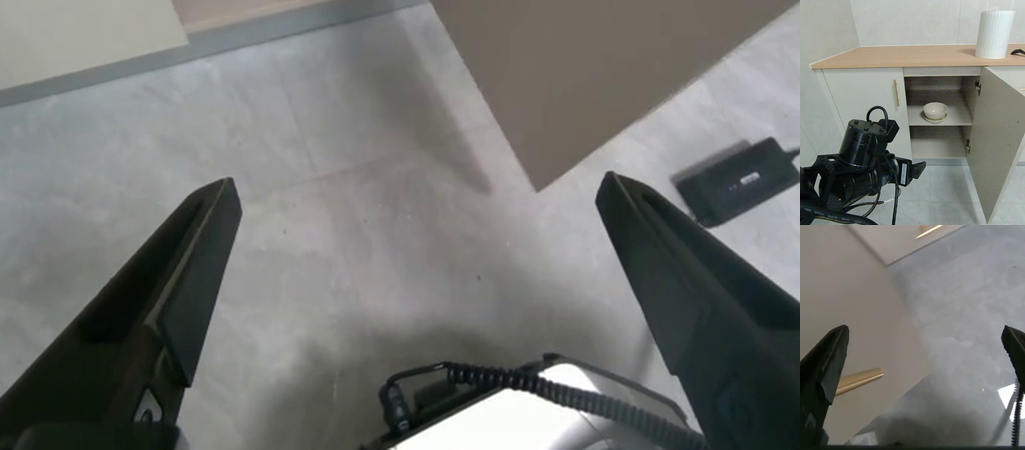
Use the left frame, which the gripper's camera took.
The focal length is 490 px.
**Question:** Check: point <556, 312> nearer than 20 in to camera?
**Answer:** No.

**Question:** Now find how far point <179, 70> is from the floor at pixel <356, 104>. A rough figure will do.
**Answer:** Taking depth into account, the floor at pixel <356, 104> and point <179, 70> are 11 in apart.

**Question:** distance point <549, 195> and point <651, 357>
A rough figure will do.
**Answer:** The distance separating point <549, 195> and point <651, 357> is roughly 12 in.

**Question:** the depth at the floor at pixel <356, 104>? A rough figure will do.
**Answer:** Measured from the camera, the floor at pixel <356, 104> is 30 in away.

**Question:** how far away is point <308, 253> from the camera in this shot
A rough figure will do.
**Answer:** Relative to the camera, point <308, 253> sits at a depth of 28 in.

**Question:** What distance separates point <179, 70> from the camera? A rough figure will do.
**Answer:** Measured from the camera, point <179, 70> is 28 in away.

